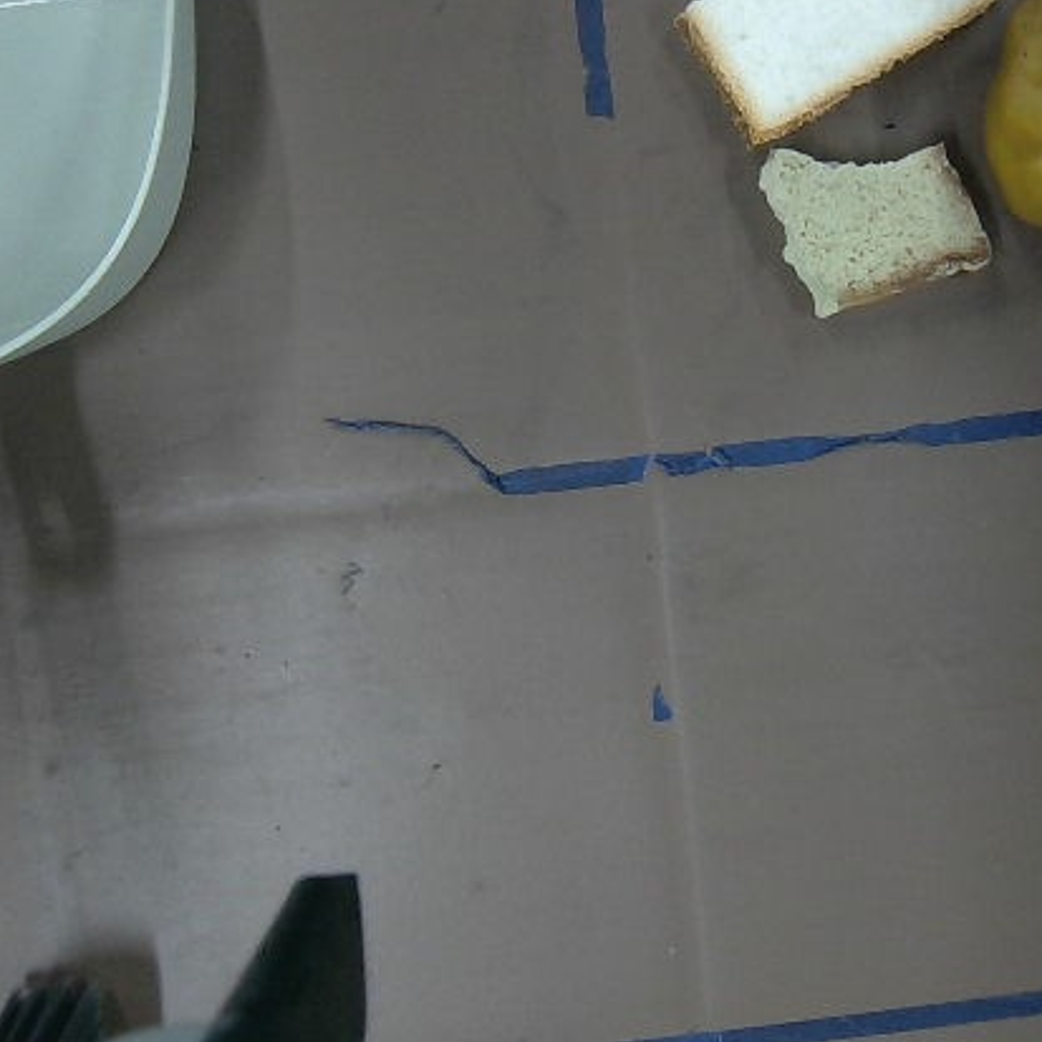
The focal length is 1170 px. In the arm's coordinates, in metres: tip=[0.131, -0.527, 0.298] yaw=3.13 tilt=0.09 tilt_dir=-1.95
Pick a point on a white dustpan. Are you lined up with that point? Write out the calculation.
White dustpan: pixel (3, 79)
Spot straight below the gripper: (638, 601)
Offset right in the picture ≈ -0.233 m
Offset up in the picture ≈ 0.203 m
Picture right, in the arm's axes = (cos(yaw), sin(yaw)) = (cos(3.13), sin(3.13)) = (-1.000, 0.012)
Picture up, in the arm's axes = (-sin(yaw), cos(yaw)) = (-0.012, -1.000)
Move = offset right · picture right + offset up · picture up = -0.233 · (-1.000, 0.012) + 0.203 · (-0.012, -1.000) = (0.231, -0.206) m
Goal = tip + move = (0.131, -0.527) + (0.231, -0.206) = (0.362, -0.733) m
Length of the move = √(0.231² + (-0.206)²) = 0.310 m
Lined up (within 0.02 m)? 0.310 ≥ 0.02, so no
